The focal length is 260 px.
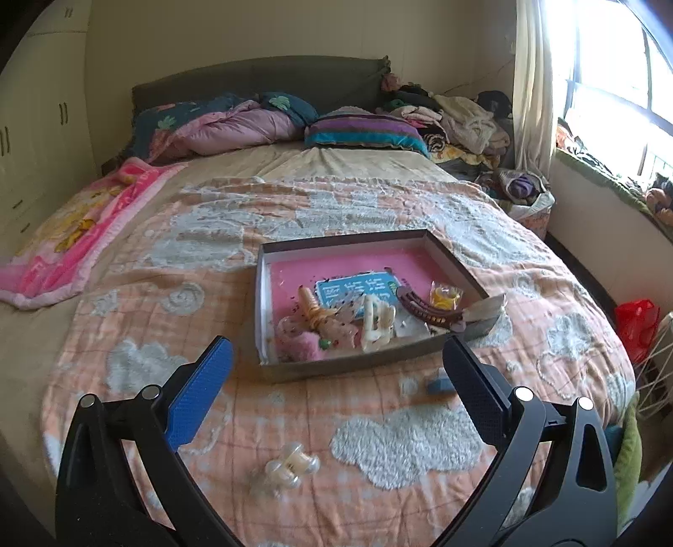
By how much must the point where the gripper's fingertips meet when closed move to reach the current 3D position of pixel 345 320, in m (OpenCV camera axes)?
(0.011, 0.026, 0.162)

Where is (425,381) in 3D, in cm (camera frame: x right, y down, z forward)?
(10.2, 13.0, 26.3)

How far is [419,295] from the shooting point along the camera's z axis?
1.206 feet

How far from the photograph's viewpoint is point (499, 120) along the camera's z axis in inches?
57.97

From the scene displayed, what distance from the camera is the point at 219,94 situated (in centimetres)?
153.0

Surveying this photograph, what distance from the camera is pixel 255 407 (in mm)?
230

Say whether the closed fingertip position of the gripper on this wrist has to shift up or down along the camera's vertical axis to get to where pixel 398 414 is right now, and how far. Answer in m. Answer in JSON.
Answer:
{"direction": "down", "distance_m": 0.118}

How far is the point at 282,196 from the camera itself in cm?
63.6

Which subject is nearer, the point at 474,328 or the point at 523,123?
the point at 474,328

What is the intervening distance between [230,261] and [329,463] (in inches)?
13.76

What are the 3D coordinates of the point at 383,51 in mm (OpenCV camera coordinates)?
(409, -1837, 1602)

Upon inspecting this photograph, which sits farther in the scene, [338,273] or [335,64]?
[335,64]

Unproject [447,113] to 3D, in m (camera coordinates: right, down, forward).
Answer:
(0.809, -1.116, 1.503)

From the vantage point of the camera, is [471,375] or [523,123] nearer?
[471,375]

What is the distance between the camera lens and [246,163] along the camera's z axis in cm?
96.2

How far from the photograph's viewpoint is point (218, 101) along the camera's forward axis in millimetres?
1067

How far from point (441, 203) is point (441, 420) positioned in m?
0.589

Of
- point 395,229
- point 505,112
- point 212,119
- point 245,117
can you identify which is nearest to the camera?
point 395,229

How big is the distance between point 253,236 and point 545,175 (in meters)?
1.925

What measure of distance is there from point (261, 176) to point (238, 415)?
74.8cm

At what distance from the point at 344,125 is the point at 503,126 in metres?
1.323

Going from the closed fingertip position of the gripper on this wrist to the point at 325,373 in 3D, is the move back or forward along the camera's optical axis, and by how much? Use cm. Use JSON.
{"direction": "forward", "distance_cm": 12.8}

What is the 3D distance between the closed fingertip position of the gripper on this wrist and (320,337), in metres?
0.150

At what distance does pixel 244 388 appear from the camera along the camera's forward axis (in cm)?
24.7

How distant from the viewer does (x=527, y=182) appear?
124.2 cm

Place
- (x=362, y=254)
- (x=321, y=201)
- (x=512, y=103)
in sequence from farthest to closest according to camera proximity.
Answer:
(x=512, y=103) → (x=321, y=201) → (x=362, y=254)

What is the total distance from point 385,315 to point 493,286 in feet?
0.747
